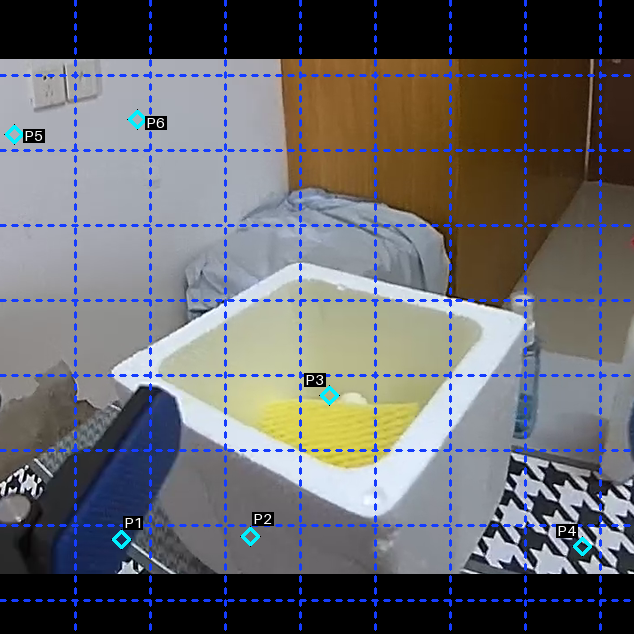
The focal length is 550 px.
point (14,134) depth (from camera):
96.7 centimetres
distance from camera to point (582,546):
32.9 centimetres
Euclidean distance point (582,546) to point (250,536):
22.9 centimetres
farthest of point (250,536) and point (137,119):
Point (137,119)
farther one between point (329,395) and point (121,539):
Point (329,395)
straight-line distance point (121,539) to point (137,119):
129.8 centimetres
